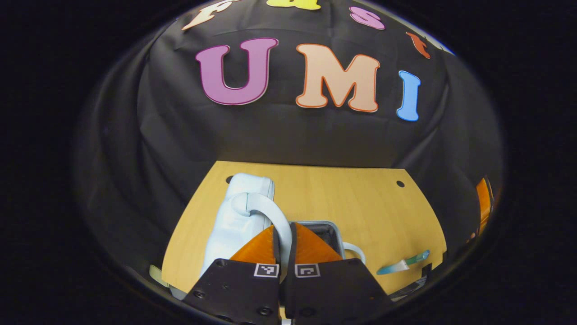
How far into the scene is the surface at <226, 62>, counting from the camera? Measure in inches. 8.2 in
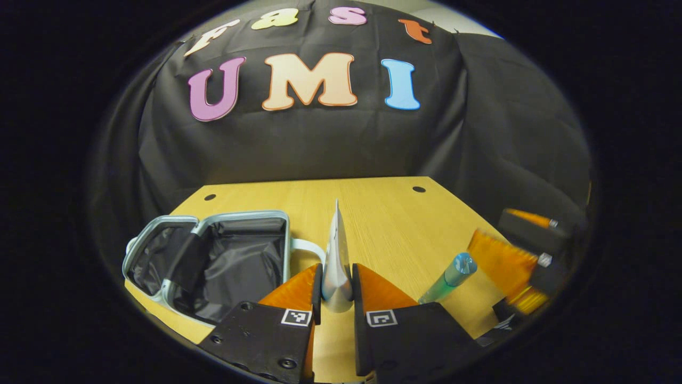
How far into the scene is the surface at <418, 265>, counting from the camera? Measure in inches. 12.2 in
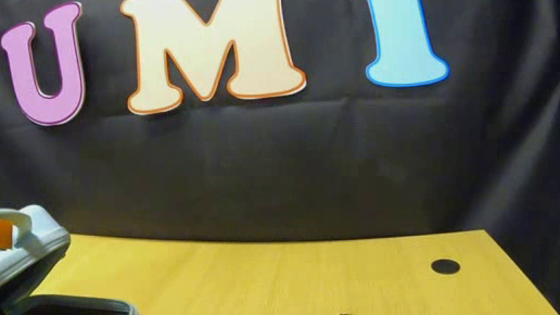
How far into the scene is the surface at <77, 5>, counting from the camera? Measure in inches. 25.3 in
